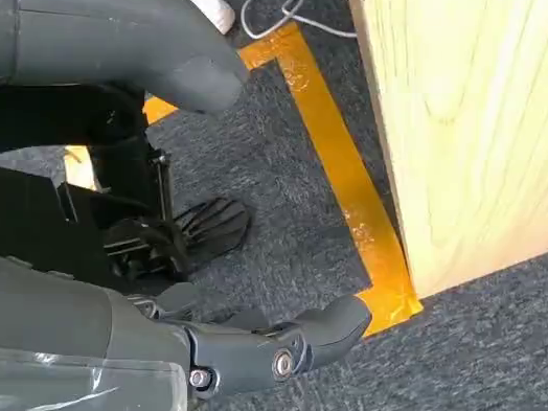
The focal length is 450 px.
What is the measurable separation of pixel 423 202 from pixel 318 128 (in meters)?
0.56

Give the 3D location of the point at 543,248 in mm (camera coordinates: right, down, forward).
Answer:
(357, 57, 619)

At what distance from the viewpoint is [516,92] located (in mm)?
211

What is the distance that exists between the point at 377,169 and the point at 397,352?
301 mm

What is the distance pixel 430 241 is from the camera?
0.40 m

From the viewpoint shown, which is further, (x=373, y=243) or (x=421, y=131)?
(x=373, y=243)

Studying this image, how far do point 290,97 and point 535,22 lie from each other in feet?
2.41

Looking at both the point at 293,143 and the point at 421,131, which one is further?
the point at 293,143

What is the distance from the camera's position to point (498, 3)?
0.501ft

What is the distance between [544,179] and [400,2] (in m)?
0.27

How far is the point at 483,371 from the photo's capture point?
2.080 feet

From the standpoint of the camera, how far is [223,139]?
888mm

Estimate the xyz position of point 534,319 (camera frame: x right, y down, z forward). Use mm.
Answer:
(356, 156, 638)

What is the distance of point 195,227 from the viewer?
32.42 inches

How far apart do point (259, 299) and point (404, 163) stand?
553mm

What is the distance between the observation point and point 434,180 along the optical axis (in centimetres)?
27.5

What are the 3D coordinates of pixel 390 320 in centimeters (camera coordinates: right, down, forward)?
(17.4, 17.3, 69.2)

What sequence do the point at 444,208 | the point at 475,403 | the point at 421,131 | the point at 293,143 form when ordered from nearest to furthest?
1. the point at 421,131
2. the point at 444,208
3. the point at 475,403
4. the point at 293,143

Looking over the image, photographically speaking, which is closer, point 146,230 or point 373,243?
point 146,230

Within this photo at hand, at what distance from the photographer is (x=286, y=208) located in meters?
0.81

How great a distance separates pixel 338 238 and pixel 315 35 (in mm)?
437

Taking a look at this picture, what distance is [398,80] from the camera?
173mm

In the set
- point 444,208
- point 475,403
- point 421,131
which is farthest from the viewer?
point 475,403
